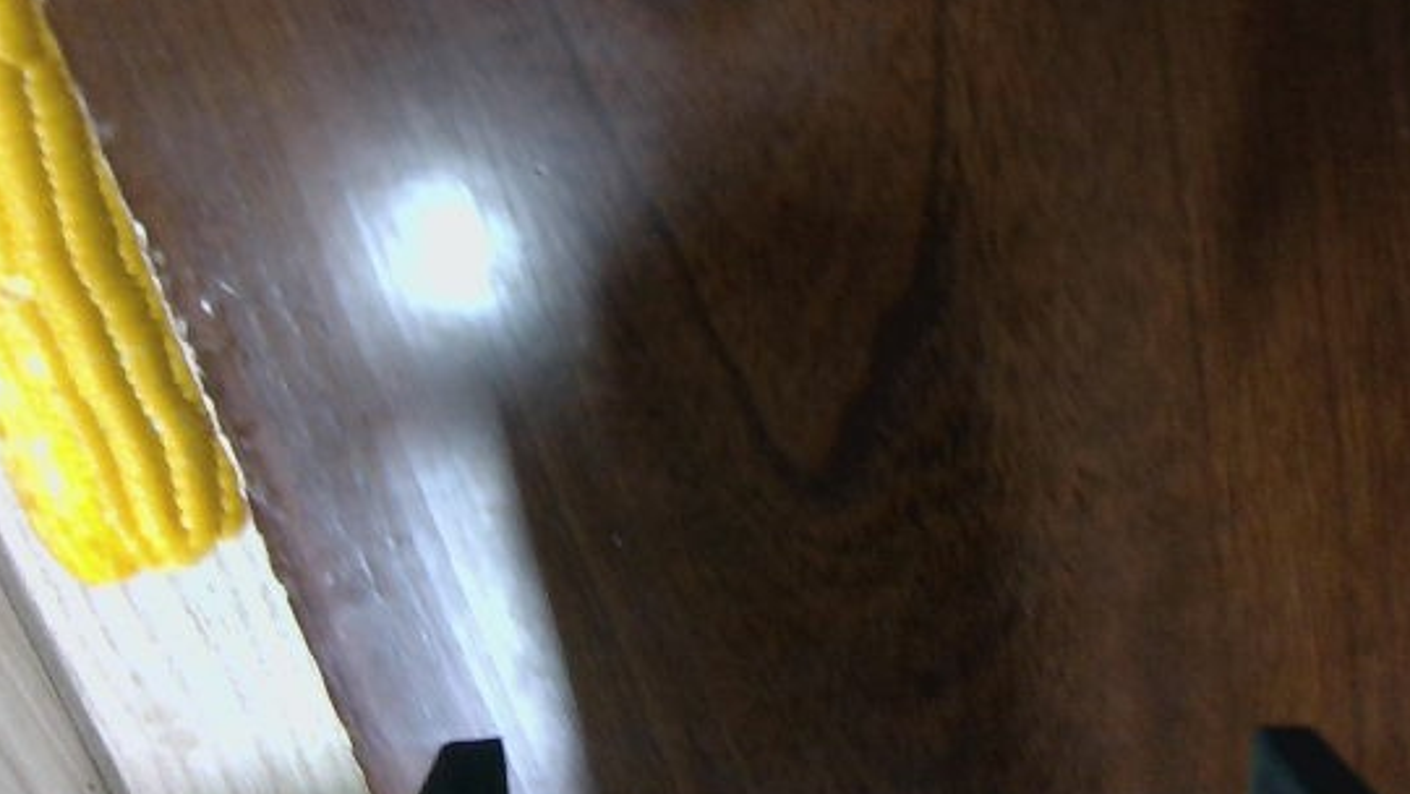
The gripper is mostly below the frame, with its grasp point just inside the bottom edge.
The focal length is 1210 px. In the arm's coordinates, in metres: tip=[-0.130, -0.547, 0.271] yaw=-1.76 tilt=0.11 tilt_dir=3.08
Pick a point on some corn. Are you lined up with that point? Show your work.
Corn: at (74, 359)
Where the gripper would land: (838, 555)
Error right in the image ~ -0.165 m
Error up in the image ~ 0.030 m
Image right, in the arm's axes = (cos(yaw), sin(yaw)) = (cos(-1.76), sin(-1.76)) = (-0.188, -0.982)
Image up, in the arm's axes = (-sin(yaw), cos(yaw)) = (0.982, -0.188)
Move = error right * image right + error up * image up = -0.165 * (-0.188, -0.982) + 0.030 * (0.982, -0.188) = (0.060, 0.156) m
New position = tip + move = (-0.130, -0.547) + (0.060, 0.156) = (-0.070, -0.391) m
Length of the move = sqrt(0.060**2 + 0.156**2) = 0.167 m
Lined up (within 0.02 m)? 0.167 >= 0.02, so no
